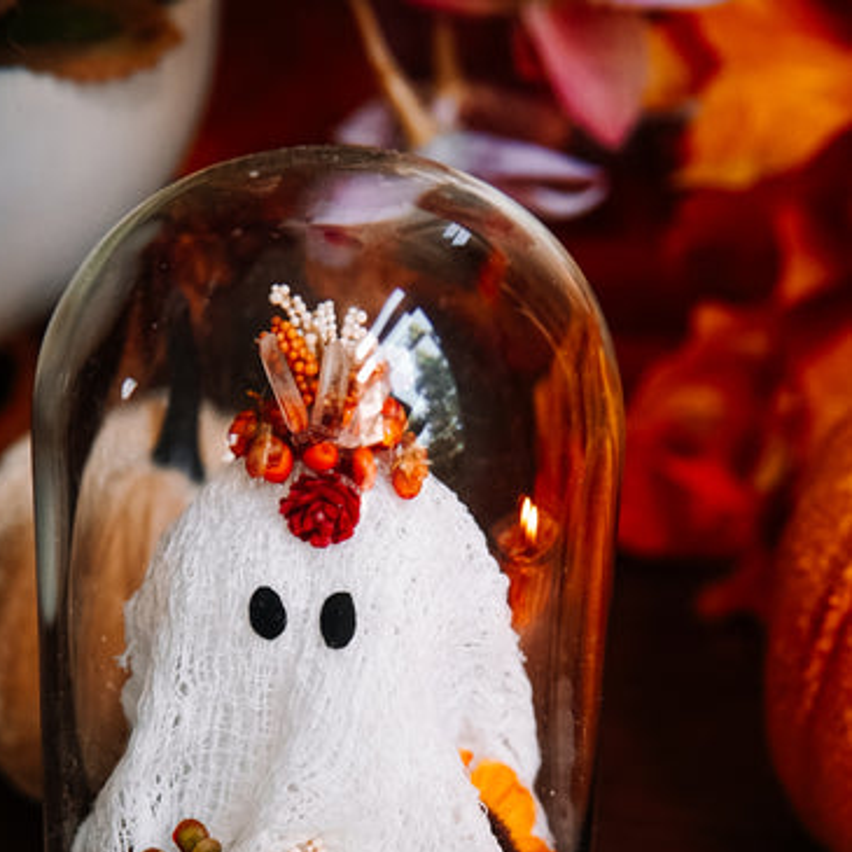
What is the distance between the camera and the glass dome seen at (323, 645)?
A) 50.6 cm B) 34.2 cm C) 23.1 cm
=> B
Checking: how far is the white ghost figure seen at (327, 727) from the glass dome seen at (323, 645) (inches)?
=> 0.4 in
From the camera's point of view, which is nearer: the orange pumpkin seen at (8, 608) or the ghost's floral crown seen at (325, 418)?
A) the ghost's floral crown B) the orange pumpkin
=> A
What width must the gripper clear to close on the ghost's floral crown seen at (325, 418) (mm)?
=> 22 mm
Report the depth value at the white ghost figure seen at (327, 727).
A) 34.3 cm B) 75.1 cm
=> A
